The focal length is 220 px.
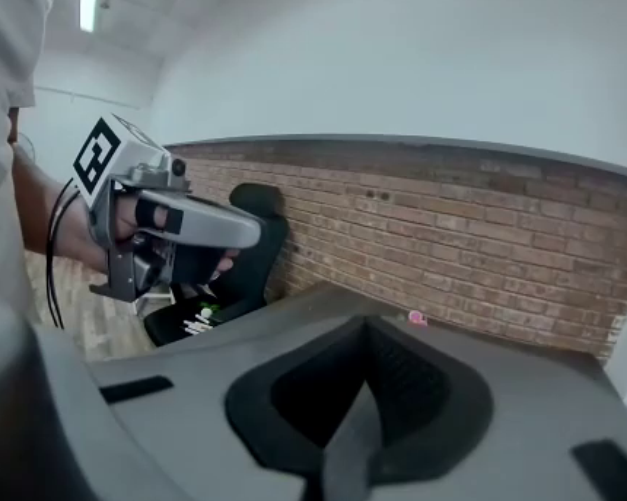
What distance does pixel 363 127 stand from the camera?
729mm

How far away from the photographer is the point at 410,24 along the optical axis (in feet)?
1.701

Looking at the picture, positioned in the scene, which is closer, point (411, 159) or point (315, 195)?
point (411, 159)

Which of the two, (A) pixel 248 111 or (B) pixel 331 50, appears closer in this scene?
(B) pixel 331 50

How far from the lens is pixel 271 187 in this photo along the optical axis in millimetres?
1238

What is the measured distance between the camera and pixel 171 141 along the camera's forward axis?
7.398 ft

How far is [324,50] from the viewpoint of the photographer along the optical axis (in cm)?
79.1

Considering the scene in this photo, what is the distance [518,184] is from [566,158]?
188 millimetres

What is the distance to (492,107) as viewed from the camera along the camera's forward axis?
1.416 feet

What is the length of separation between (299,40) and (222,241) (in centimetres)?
131.2

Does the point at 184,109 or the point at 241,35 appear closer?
the point at 241,35

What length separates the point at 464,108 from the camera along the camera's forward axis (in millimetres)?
488

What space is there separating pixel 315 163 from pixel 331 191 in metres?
0.182

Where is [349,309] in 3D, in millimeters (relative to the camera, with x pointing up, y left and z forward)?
(-233, -134, 857)

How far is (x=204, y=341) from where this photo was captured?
607 mm

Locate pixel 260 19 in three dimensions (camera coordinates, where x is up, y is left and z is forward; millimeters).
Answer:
(1623, 498, 1101)

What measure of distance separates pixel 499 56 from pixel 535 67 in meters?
0.127

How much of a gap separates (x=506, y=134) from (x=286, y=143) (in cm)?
109.6

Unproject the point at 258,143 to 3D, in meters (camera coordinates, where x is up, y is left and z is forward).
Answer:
(0.691, 0.385, 1.364)

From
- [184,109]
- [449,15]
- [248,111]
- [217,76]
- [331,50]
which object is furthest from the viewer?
[184,109]

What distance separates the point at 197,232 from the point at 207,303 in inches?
49.90

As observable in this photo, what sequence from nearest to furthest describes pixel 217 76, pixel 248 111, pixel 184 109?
pixel 248 111
pixel 217 76
pixel 184 109

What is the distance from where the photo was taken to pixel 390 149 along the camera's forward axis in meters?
0.805
